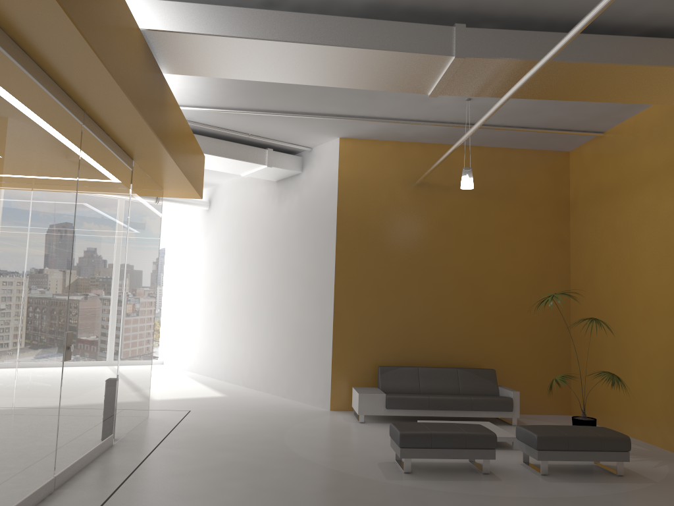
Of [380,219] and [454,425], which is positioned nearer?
[454,425]

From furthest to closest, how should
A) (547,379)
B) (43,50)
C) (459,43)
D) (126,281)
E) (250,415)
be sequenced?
1. (547,379)
2. (250,415)
3. (126,281)
4. (459,43)
5. (43,50)

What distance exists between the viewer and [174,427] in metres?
7.72

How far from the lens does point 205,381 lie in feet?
41.4

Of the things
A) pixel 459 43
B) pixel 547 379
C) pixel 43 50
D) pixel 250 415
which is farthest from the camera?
pixel 547 379

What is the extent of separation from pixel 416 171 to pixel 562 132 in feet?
7.72

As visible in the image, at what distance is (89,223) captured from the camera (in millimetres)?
5513

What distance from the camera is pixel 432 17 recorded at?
577 centimetres

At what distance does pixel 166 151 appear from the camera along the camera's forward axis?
650 cm

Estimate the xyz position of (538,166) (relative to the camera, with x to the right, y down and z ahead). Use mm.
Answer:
(3480, -1498, 10102)

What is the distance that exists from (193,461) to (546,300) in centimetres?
458

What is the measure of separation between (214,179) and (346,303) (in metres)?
5.41

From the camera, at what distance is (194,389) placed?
37.2ft

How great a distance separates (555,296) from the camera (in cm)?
730

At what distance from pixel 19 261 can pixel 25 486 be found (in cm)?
171

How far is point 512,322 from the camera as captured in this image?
9790 mm

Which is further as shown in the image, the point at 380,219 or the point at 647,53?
the point at 380,219

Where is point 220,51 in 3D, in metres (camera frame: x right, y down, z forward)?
(-1.13, -1.94, 5.64)

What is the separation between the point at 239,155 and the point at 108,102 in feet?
16.6

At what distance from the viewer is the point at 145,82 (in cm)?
539

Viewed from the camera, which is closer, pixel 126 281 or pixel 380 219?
pixel 126 281

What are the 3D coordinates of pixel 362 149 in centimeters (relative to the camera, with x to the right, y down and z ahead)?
(43, -175, 985)

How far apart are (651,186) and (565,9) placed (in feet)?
11.1
